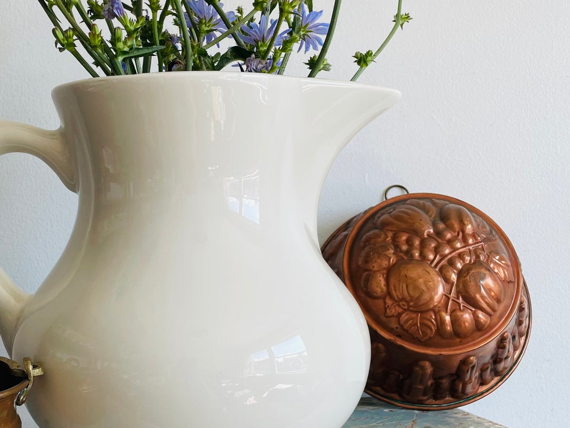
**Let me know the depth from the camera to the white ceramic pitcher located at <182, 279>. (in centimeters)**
Maybe 54.9 cm.

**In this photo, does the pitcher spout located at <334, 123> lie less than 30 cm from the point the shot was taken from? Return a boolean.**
False

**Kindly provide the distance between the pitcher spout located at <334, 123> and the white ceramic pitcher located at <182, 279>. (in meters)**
They're about 0.130 m apart.

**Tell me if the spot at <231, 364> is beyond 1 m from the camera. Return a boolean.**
False

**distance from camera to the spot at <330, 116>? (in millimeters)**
Approximately 593 mm.

